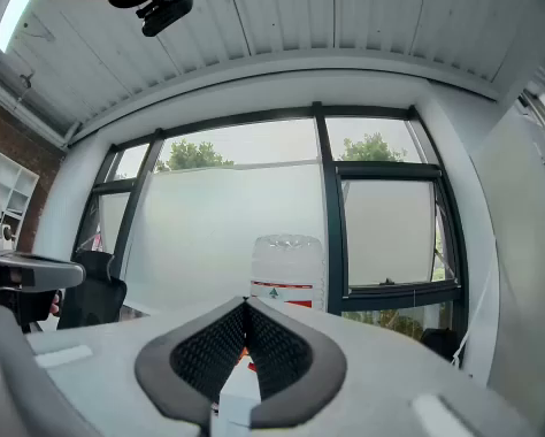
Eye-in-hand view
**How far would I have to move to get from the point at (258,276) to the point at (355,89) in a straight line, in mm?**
1554 mm

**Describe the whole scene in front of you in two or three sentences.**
I'm looking across a pale surface, with my dark gripper fingers at the bottom of the view and a clear plastic container with a red and white label beyond them. Behind it is a large dark-framed window with frosted lower panes and green treetops showing above. The ceiling is white and ribbed, and there is a brick wall with white shelving at the far left.

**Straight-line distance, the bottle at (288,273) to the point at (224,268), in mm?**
739 mm

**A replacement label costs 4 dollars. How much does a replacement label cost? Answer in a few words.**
4 dollars

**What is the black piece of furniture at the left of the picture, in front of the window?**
An office chair

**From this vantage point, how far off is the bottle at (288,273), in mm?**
492 mm

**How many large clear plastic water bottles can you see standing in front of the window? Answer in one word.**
One

